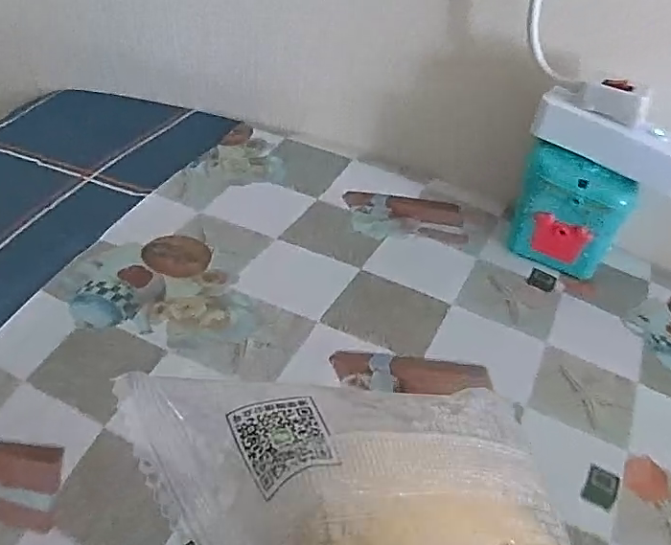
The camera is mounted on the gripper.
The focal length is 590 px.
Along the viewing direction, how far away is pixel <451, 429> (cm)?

10.4

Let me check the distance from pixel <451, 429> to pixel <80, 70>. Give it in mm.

672

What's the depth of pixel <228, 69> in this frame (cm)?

54.8

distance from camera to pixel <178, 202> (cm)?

45.3

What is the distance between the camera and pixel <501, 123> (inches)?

18.2

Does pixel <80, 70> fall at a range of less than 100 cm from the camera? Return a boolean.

true

